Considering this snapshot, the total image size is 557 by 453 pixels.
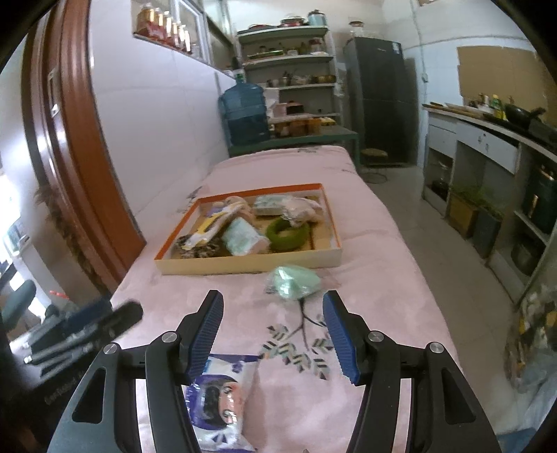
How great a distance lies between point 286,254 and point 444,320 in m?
0.23

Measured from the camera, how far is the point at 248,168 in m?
0.76

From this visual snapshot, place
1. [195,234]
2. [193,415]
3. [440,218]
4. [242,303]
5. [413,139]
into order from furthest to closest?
[413,139], [440,218], [195,234], [242,303], [193,415]

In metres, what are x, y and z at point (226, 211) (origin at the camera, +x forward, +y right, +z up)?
(0.383, -0.089, 0.049)

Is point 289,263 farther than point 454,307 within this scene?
No

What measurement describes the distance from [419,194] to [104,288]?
2092 millimetres

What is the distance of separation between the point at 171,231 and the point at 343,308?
0.46 m

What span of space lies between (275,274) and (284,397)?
0.15m

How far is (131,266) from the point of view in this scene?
37.9cm

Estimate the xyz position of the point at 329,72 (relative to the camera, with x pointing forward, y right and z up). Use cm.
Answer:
(191.6, 64.7, 194.9)

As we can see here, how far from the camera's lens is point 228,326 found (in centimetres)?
24.4

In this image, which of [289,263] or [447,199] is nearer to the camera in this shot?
[289,263]

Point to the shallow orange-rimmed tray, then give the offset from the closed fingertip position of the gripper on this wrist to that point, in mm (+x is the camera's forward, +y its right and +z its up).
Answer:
[251,262], offset (175, -35, 2)

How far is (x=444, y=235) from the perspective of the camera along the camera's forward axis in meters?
1.06

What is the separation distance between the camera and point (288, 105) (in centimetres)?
192.3

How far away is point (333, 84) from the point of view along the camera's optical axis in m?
1.79

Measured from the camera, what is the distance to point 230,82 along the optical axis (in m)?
1.36

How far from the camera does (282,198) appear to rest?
0.43 meters
